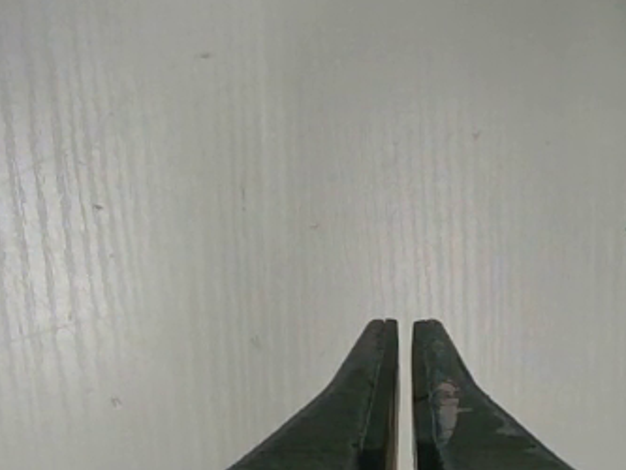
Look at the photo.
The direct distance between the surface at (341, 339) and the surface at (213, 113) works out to 7.6 centimetres.
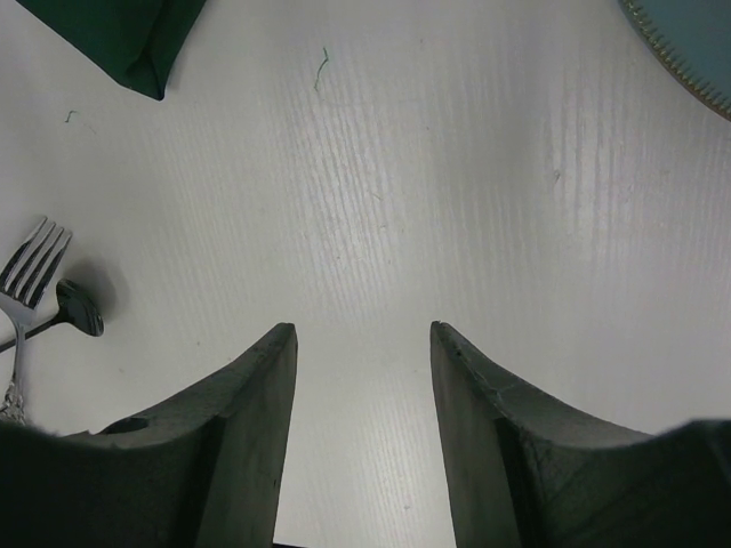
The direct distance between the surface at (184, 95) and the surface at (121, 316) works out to 14.4 centimetres.
